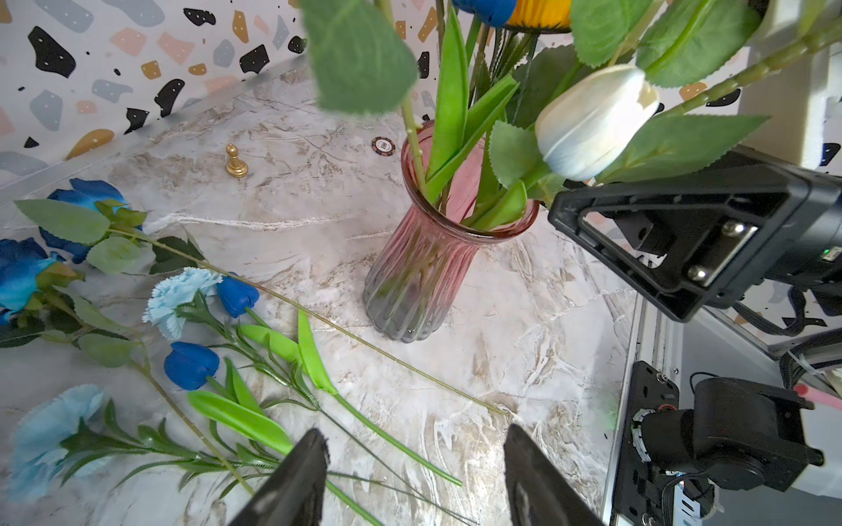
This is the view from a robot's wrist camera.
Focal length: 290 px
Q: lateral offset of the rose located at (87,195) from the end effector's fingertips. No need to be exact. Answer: left by 31 centimeters
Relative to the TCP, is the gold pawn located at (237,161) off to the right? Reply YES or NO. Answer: NO
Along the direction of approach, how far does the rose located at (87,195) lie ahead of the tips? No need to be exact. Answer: around 22 centimeters
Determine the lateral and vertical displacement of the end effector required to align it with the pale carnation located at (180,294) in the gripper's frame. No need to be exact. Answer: left by 21 centimeters; down by 5 centimeters
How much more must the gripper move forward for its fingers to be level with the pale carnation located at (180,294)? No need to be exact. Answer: around 17 centimeters
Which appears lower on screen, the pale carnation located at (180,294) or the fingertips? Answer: the fingertips
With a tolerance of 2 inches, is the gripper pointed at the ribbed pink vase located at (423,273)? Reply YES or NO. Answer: YES
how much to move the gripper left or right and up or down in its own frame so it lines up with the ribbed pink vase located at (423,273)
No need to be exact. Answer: right by 1 centimeter, down by 3 centimeters
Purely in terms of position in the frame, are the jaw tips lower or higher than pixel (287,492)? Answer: higher
